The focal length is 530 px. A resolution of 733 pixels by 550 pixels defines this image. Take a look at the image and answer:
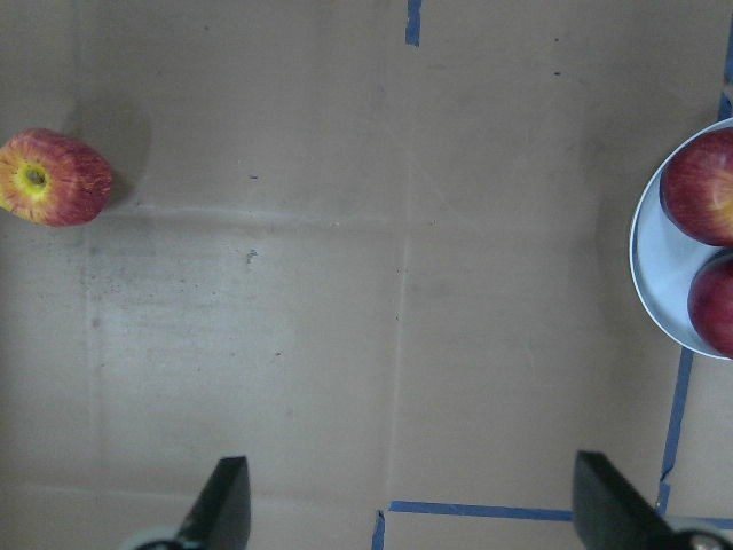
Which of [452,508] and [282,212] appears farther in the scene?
[452,508]

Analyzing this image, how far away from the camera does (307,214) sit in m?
0.41

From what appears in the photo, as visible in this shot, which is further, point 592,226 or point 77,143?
point 592,226

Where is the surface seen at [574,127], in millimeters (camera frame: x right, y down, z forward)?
(152, -109, 394)

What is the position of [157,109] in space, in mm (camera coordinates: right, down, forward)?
(-158, -124, 398)

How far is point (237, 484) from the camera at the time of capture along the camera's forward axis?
0.438ft

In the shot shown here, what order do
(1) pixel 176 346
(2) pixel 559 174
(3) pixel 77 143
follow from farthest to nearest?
(1) pixel 176 346
(2) pixel 559 174
(3) pixel 77 143

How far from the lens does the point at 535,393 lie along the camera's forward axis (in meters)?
0.43

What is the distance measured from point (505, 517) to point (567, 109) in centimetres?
33.0

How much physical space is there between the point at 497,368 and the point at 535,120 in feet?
0.63

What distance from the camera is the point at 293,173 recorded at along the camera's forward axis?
40.3 centimetres

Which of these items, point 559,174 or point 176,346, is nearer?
point 559,174

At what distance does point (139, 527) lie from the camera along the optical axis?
45.2 cm

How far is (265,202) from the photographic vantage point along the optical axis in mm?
407

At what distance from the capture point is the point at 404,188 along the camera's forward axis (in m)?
0.40

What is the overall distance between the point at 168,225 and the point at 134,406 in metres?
0.15

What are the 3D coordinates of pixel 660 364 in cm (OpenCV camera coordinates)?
(23.1, 7.1, 42.2)

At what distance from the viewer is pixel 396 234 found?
409mm

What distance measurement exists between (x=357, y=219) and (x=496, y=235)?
0.350 ft

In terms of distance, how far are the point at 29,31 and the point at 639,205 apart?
46.6 cm

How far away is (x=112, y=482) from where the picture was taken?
0.45 m

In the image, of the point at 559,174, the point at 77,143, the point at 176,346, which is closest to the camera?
the point at 77,143

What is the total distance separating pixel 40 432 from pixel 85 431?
3.8cm
